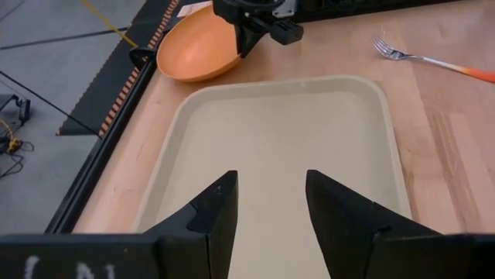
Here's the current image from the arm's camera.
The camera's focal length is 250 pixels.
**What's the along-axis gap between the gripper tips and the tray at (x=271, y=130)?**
30.9 centimetres

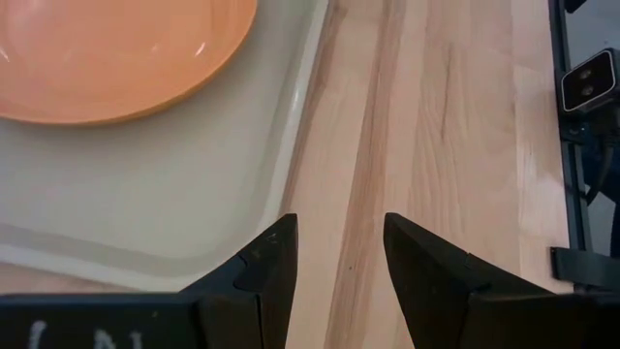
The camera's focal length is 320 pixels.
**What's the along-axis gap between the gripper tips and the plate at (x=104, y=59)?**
17.3 centimetres

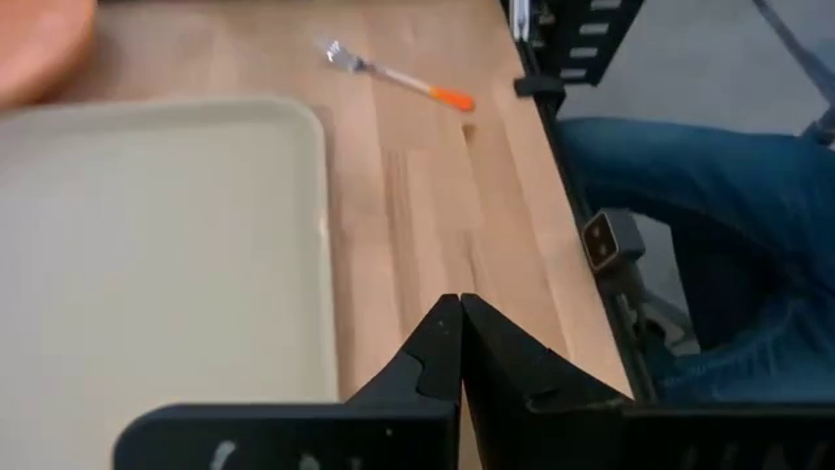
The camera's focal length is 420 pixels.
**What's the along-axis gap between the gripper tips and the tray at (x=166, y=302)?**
22.7 centimetres

